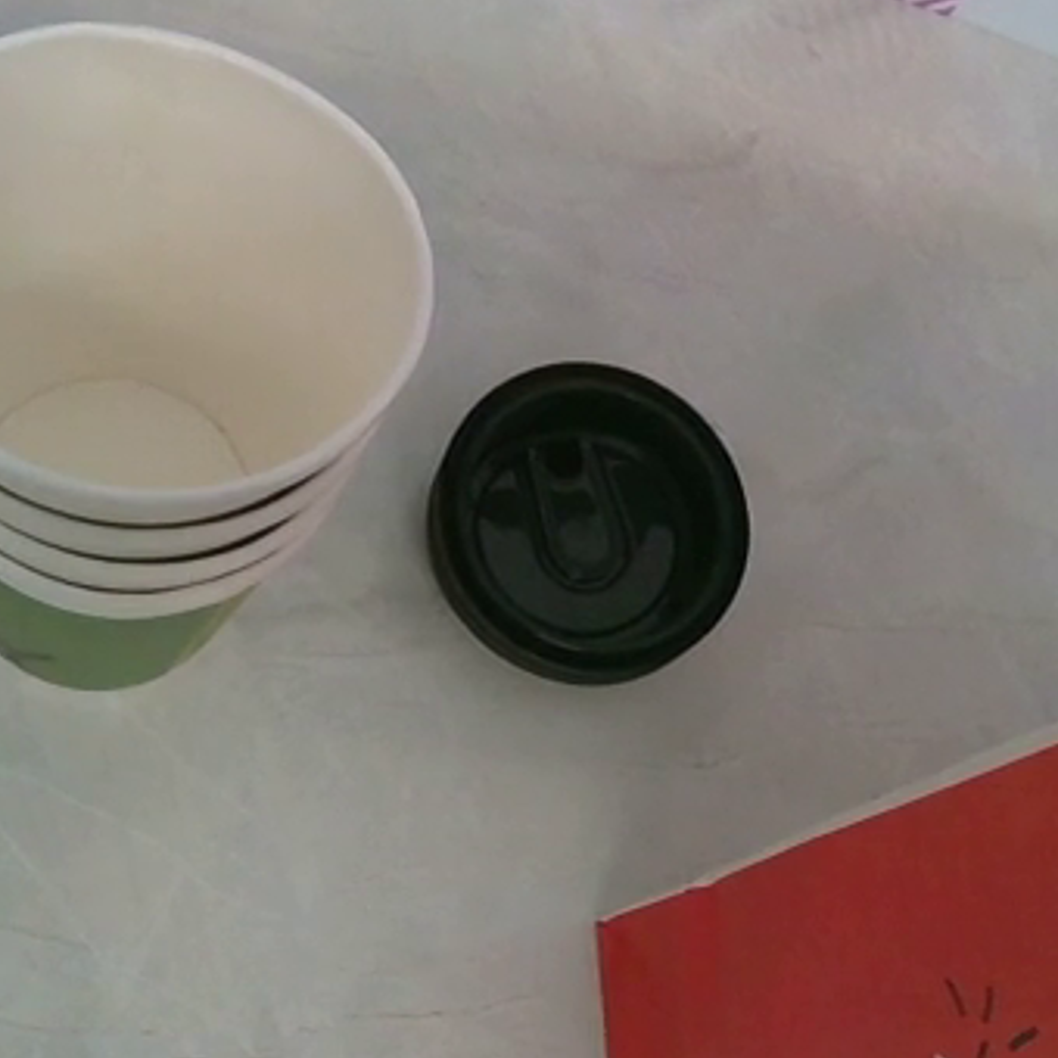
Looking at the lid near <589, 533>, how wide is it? About 8.8 cm across.
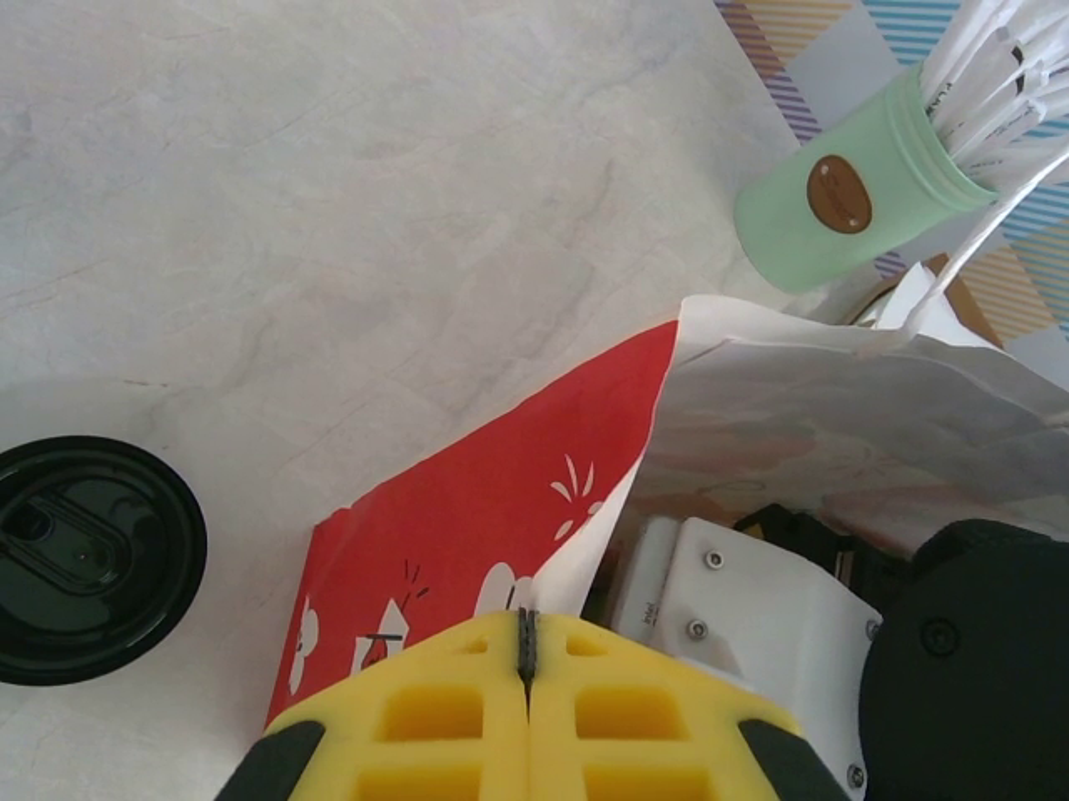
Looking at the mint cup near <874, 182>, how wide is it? About 9.7 cm across.
